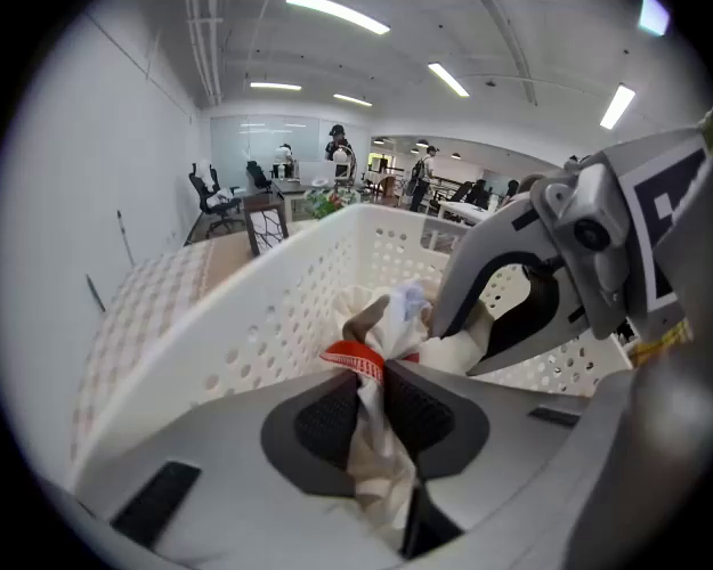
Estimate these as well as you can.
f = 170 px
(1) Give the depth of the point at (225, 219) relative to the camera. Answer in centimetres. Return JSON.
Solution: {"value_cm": 240}
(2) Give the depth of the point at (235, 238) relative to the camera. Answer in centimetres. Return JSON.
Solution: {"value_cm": 59}
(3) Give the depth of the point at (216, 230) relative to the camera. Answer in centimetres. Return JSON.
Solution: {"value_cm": 241}
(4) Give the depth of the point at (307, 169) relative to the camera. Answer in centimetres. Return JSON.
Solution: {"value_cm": 159}
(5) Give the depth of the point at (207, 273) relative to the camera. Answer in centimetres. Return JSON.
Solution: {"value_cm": 43}
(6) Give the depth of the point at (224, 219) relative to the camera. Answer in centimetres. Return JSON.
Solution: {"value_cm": 239}
